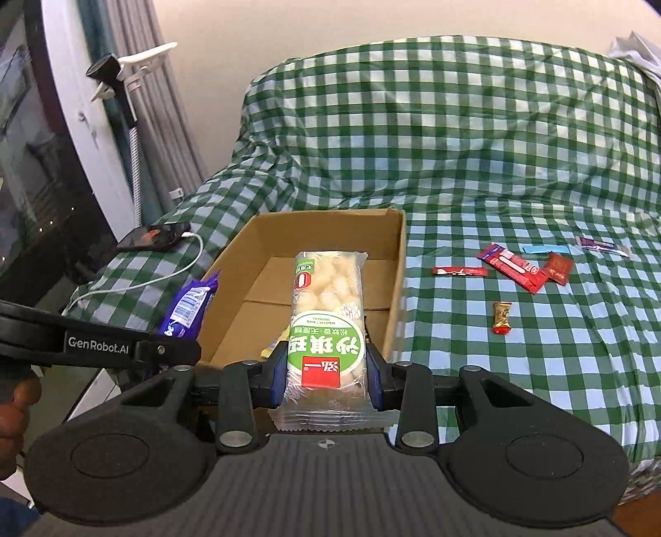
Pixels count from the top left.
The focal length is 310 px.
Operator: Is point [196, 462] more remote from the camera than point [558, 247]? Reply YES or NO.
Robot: NO.
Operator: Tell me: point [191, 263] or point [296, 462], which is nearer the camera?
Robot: point [296, 462]
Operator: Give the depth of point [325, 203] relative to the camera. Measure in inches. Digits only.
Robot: 31.1
